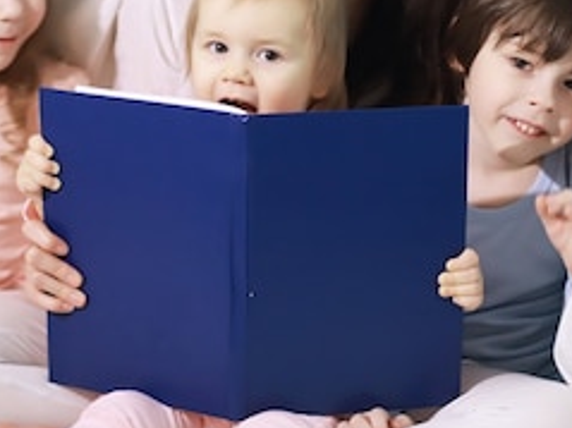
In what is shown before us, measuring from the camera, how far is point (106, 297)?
1393mm

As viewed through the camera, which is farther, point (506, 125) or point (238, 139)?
point (506, 125)

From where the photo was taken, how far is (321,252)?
4.35 ft

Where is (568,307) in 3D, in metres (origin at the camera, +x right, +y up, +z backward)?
(0.24, -0.08, -1.42)

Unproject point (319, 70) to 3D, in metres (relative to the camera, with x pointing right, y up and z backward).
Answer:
(0.03, 0.13, -1.48)

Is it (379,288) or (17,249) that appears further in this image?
(17,249)

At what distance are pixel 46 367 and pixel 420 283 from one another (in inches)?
15.2

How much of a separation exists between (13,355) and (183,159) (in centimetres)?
31

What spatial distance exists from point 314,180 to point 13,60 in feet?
1.67

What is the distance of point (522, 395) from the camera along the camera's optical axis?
137 centimetres

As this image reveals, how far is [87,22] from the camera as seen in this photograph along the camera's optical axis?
1.71 meters

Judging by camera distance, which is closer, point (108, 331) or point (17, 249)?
point (108, 331)

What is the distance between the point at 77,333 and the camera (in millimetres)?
1418

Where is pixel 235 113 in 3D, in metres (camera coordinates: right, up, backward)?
(-0.04, 0.08, -1.26)

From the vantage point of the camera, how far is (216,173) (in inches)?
50.9

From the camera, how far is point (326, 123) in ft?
4.23

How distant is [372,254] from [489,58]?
0.27 m

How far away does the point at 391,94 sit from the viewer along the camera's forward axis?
5.57 feet

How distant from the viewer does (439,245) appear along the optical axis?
1357 mm

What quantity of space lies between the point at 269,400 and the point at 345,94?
1.31ft

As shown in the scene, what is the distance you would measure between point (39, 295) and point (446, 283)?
0.34 metres
